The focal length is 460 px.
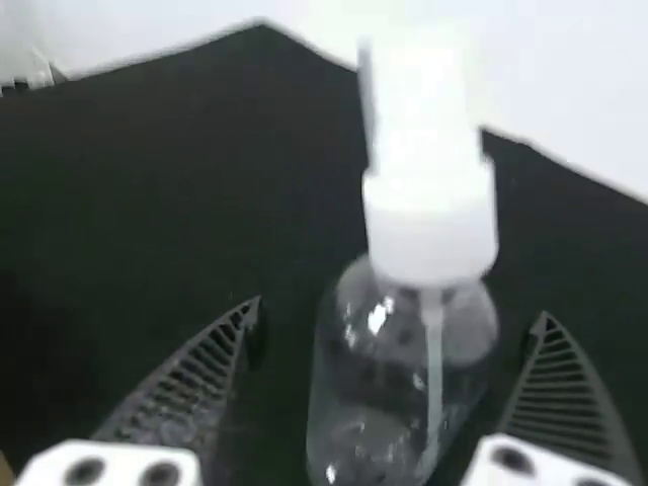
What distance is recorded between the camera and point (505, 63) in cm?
34.5

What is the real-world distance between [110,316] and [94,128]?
0.507ft

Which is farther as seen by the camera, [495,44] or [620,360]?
[495,44]

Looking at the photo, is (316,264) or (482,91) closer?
(316,264)

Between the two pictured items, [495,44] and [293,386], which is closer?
[293,386]

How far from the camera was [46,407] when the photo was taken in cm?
17.7

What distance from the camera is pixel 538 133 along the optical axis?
0.35 meters

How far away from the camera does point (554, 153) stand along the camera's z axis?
0.35m

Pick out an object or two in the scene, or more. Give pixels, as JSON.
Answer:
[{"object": "capped bottle", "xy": [404, 406]}]

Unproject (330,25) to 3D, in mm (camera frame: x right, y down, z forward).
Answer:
(12, -194, 422)

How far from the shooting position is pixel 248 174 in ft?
0.91

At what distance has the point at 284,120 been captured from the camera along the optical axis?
323 millimetres

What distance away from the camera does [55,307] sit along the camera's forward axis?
0.21 meters

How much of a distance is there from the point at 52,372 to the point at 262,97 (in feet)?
0.76

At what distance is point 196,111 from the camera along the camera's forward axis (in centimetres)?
32.4

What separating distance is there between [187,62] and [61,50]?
563mm

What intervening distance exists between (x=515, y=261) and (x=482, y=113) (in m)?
0.17

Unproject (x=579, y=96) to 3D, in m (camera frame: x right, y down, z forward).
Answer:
(0.185, -0.099, 0.326)
